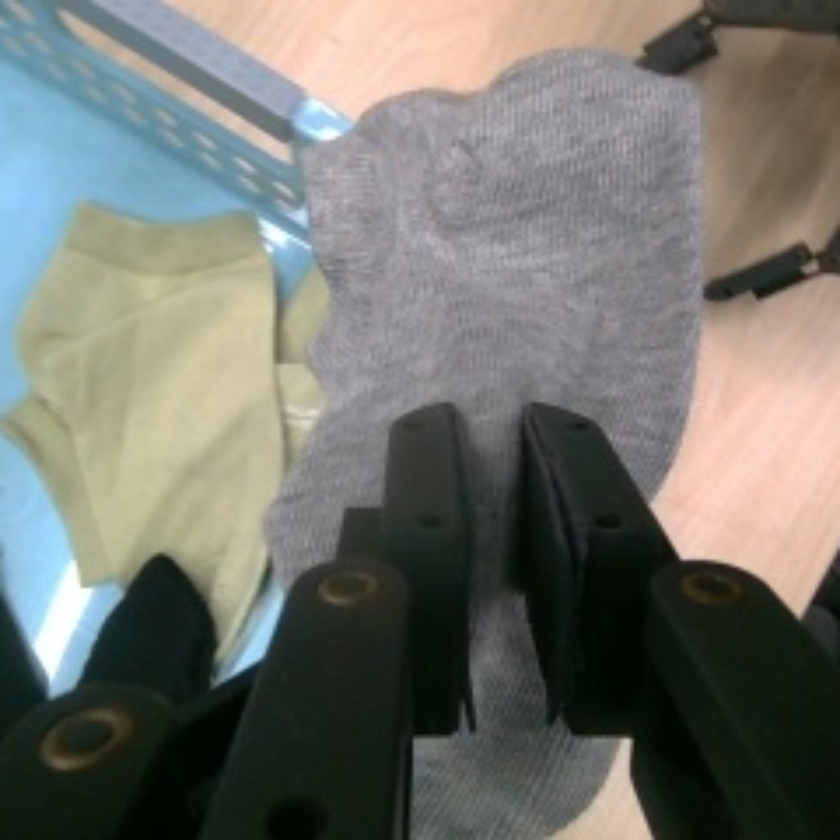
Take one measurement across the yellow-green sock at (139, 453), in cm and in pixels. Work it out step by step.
Real size ≈ 13.5 cm
Edges: (99, 581), (214, 217)
Size in the image = √((214 - 99)² + (581 - 217)²) = 382 px
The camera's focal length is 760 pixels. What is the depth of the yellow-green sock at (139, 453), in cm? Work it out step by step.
Distance = focal length · real size / size in the image = 760 · 13.5 / 382 = 26.9 cm
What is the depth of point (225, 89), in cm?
20.5
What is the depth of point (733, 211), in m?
0.31
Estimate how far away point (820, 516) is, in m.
0.31
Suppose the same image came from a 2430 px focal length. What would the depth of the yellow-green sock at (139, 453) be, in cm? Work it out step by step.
Distance = focal length · real size / size in the image = 2430 · 13.5 / 382 = 85.9 cm
